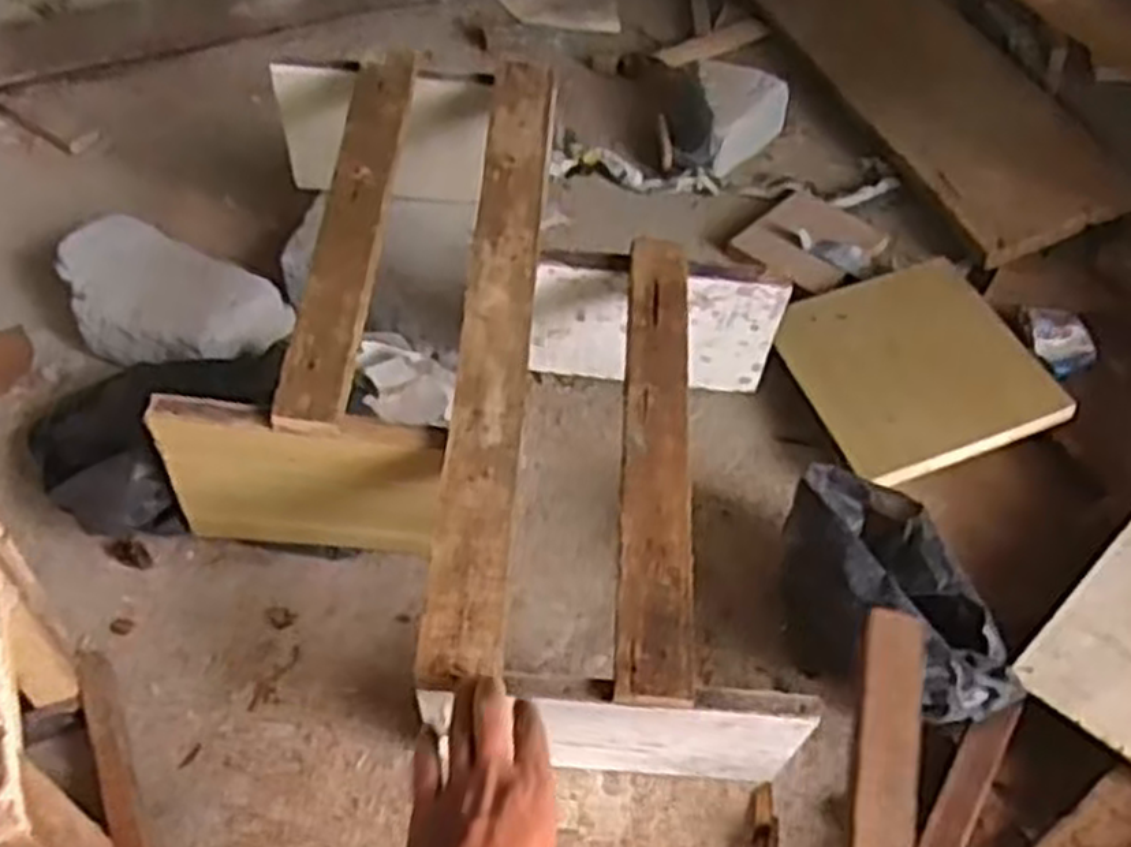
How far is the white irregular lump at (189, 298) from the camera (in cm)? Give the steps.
Edges: (65, 235), (284, 339)
True span ≈ 22.5 cm
Span in pixels = √((284 - 65)² + (339 - 235)²) = 242 px
Focal length ≈ 1080 px
Distance from the camera = focal length × true span / span in pixels = 1080 × 22.5 / 242 = 100.4 cm
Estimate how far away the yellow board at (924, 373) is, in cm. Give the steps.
Edges: (774, 345), (1076, 408)
True span ≈ 27.9 cm
Span in pixels = √((1076 - 774)² + (408 - 345)²) = 309 px
Distance from the camera = focal length × true span / span in pixels = 1080 × 27.9 / 309 = 97.5 cm
